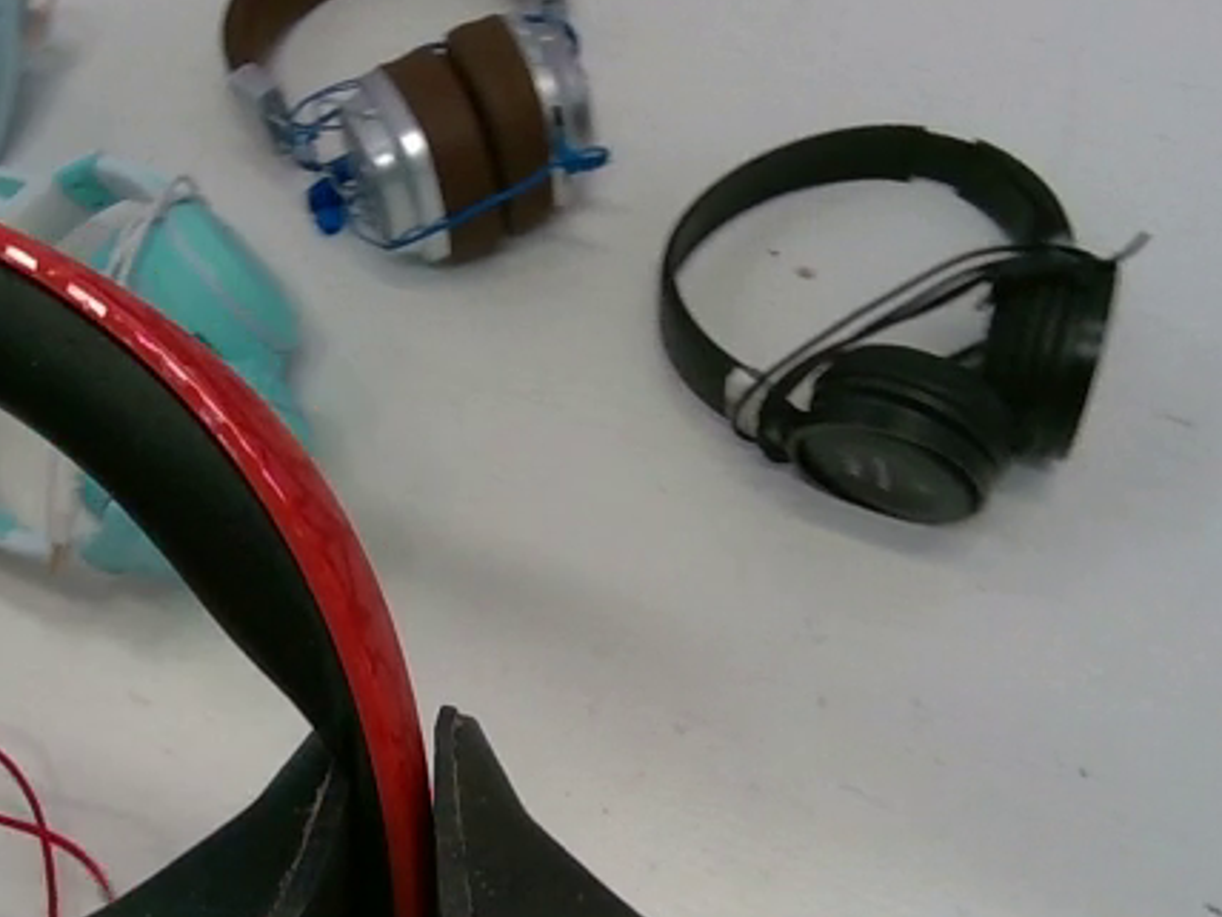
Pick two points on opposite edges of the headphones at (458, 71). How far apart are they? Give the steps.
Actual span ≈ 14.1 cm
Opposite edges: (257, 122), (578, 42)
Span in the image = √((578 − 257)² + (122 − 42)²) = 331 px
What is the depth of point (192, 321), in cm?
40.4
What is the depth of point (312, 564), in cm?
11.2
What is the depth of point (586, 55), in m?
0.52
